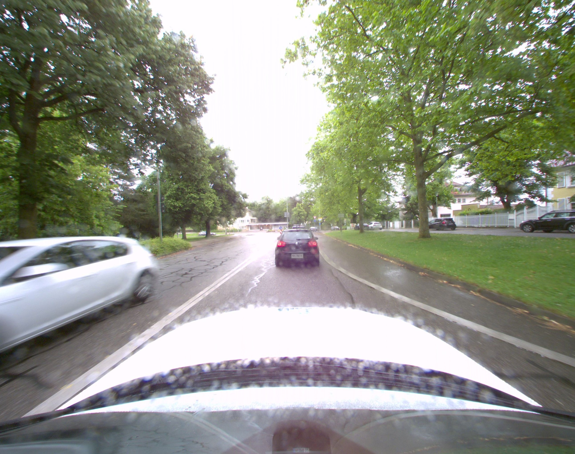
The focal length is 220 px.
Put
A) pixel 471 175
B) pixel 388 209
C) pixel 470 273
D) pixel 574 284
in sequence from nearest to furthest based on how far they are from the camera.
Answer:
pixel 574 284, pixel 470 273, pixel 471 175, pixel 388 209

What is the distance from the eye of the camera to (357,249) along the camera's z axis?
14.2 metres

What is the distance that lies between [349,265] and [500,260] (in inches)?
187

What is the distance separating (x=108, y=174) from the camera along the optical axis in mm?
15844

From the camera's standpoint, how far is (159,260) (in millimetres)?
5285

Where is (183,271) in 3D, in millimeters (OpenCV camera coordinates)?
(-4107, 1700, 8156)

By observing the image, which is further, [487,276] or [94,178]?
[94,178]

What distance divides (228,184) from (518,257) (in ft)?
110

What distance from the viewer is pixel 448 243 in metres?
11.1

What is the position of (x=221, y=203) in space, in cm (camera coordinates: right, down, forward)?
(-1117, -353, 3421)

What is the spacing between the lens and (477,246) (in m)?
9.72

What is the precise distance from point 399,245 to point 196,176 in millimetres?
12168

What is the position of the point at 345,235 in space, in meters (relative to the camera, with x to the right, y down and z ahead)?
(7.15, 1.21, 28.36)

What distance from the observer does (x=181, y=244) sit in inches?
685

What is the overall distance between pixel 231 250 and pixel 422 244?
12.3 m

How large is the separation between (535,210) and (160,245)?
31.1 metres

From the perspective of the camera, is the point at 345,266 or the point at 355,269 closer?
the point at 355,269

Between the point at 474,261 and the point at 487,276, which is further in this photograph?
the point at 474,261

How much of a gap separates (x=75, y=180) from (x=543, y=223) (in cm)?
3300

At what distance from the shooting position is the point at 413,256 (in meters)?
8.95

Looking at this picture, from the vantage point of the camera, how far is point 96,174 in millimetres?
15589

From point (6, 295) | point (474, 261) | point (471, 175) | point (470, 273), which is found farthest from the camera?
point (471, 175)

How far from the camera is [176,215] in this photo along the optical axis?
25959 mm
